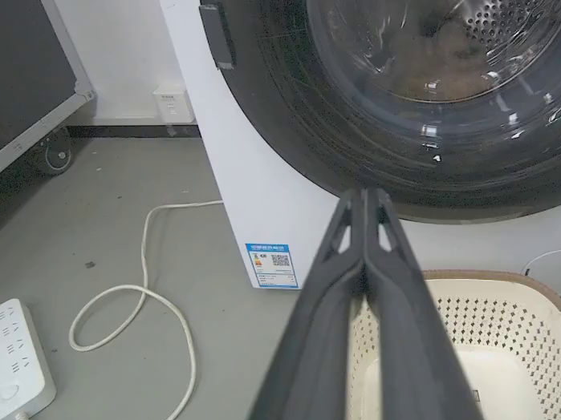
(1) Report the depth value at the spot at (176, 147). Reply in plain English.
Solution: Approximately 121 centimeters.
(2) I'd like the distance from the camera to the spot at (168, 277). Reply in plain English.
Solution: The spot at (168, 277) sits about 83 centimeters away.
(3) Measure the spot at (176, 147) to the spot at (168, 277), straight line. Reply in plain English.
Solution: 50 centimeters or so.
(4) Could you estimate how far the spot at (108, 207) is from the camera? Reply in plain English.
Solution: Its depth is about 105 centimeters.
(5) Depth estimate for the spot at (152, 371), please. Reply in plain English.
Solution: 68 centimeters or so.
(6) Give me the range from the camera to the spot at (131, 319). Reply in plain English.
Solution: Depth: 77 centimeters.
